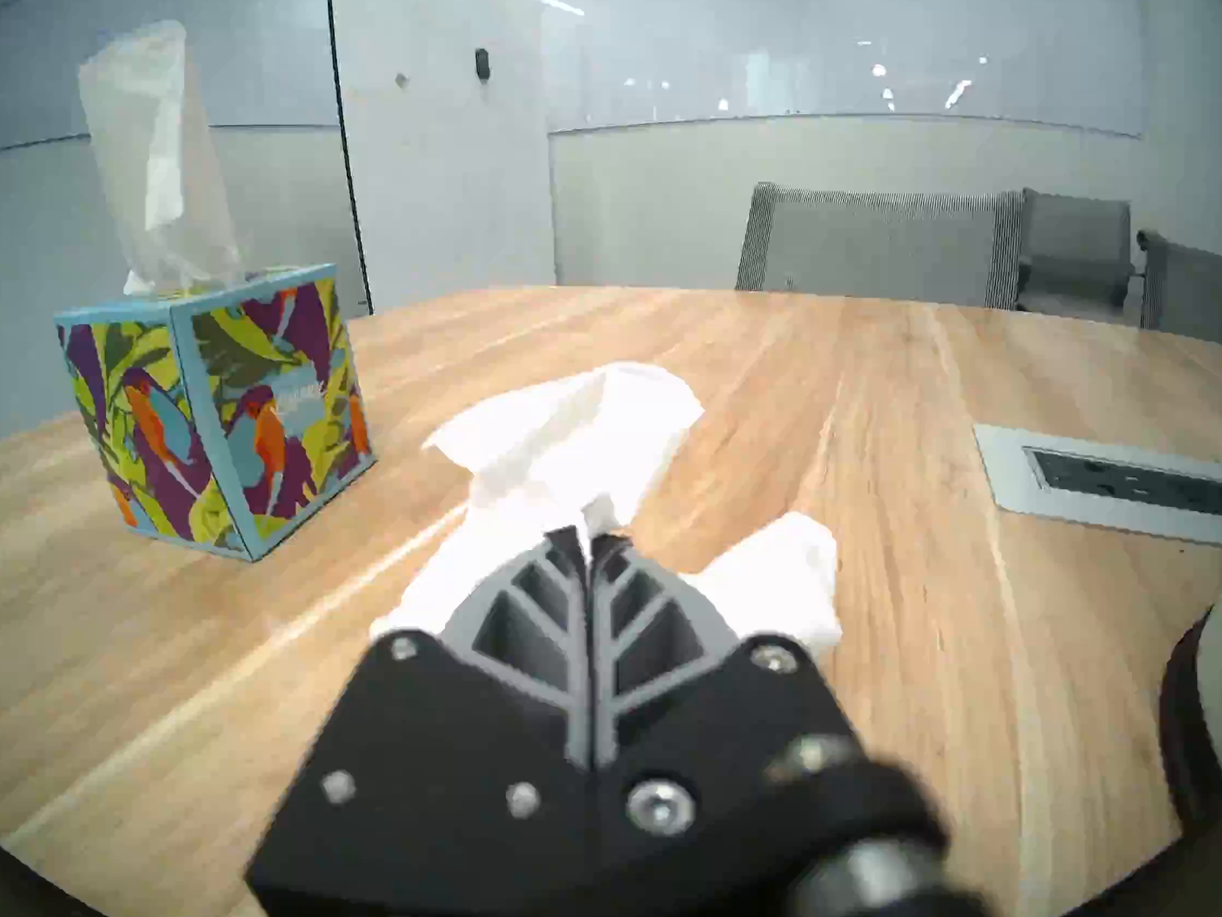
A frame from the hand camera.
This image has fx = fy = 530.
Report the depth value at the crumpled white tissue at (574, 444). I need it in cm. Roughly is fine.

Close to 15cm.

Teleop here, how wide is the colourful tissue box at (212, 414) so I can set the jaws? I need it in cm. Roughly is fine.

Something like 15cm.

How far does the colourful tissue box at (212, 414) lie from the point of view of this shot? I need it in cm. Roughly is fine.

22cm or so.

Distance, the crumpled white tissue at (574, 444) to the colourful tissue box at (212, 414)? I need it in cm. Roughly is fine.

Looks like 18cm.

